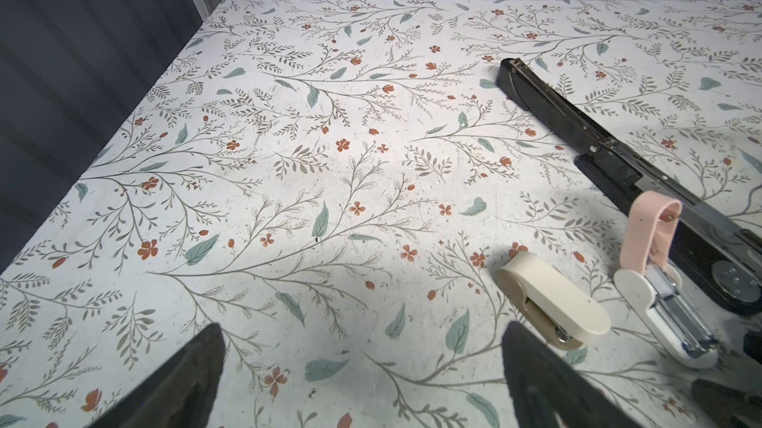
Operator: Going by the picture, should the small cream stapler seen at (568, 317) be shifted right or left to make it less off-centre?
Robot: left
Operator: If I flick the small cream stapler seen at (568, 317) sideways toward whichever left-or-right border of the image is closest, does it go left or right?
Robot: right
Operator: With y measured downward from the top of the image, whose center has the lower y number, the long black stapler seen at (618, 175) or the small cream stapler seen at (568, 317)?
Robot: the long black stapler
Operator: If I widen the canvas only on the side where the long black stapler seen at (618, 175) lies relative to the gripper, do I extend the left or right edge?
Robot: right
